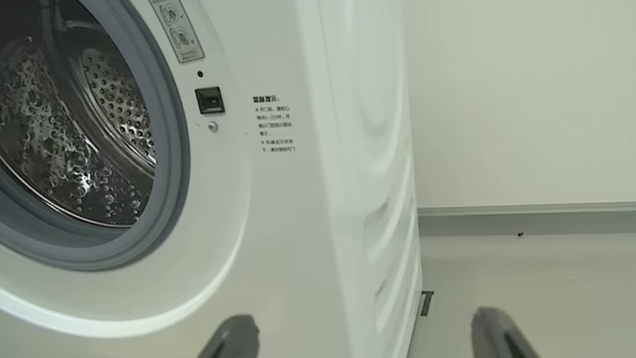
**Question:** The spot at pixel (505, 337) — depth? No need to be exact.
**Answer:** 10 centimeters

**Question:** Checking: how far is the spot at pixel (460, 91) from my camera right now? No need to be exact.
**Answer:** 105 centimeters

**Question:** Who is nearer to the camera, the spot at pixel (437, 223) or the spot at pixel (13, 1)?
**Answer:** The spot at pixel (13, 1)

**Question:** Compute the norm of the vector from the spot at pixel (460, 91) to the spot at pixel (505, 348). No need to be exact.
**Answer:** 100 centimeters

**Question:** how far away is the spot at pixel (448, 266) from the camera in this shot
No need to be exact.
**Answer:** 107 centimeters

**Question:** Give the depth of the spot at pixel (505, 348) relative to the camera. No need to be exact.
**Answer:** 10 centimeters

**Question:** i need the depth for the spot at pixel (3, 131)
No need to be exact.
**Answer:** 65 centimeters

